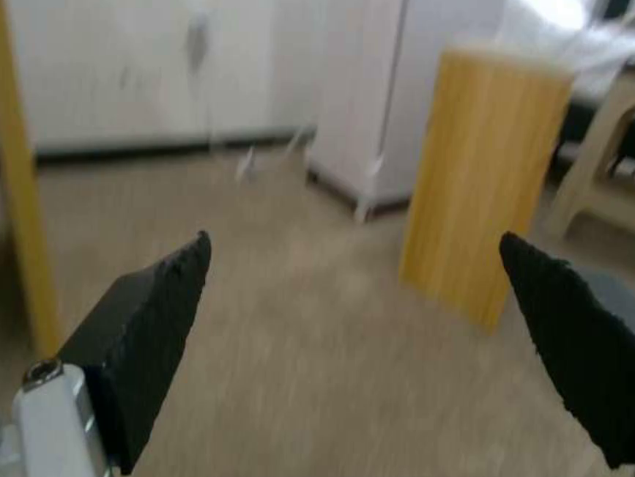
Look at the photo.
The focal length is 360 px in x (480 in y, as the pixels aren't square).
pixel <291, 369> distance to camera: 57.9 centimeters
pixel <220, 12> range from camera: 118.4 centimeters
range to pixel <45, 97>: 96.8 centimeters
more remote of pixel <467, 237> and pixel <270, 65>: Pixel <270, 65>
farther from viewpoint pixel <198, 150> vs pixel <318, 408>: Pixel <198, 150>
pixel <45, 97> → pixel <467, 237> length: 110.3 centimeters
